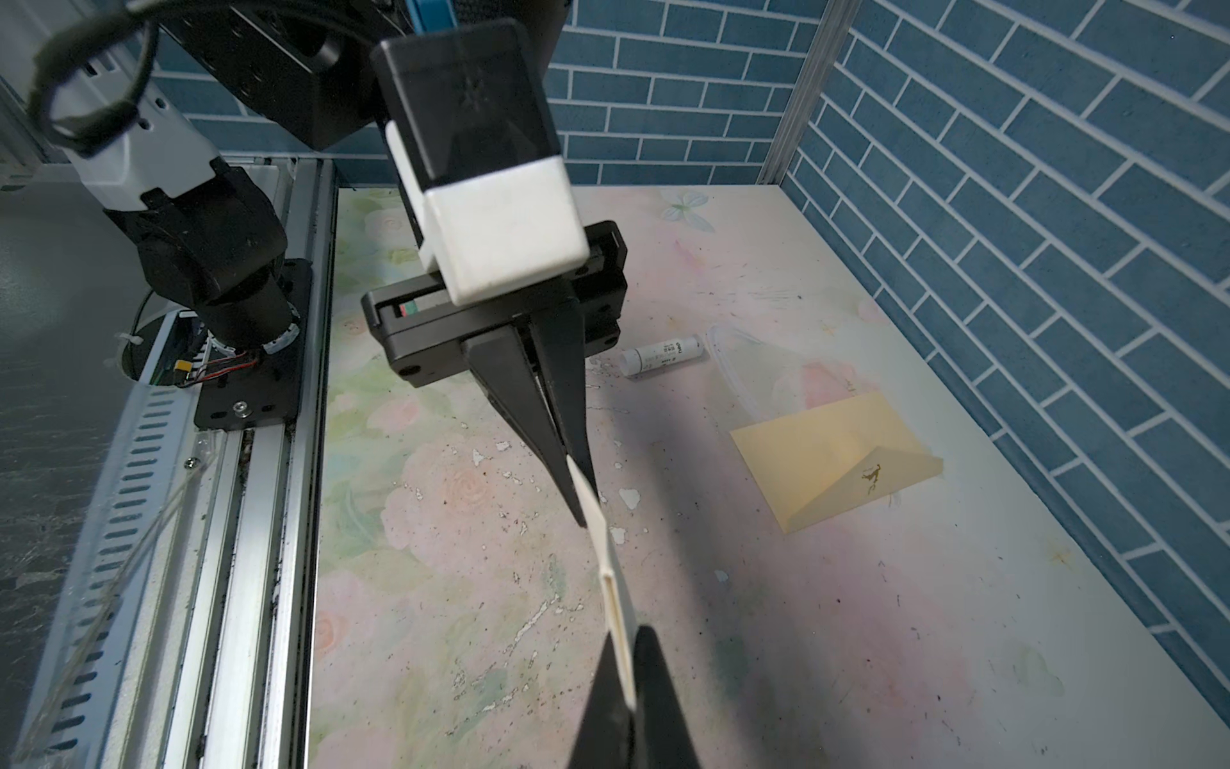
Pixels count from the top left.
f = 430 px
gripper aperture needed for the yellow envelope near x=835, y=455?
A: 8.9 inches B: 2.2 inches C: 4.4 inches
Answer: C
Tell me the distance between the camera and the yellow envelope near x=835, y=455.
A: 18.6 inches B: 33.8 inches
Answer: A
How far does the small white glue stick near x=672, y=350 lie from the point of view of this shot?
A: 52.1 inches B: 11.5 inches C: 31.5 inches D: 19.0 inches
Answer: D
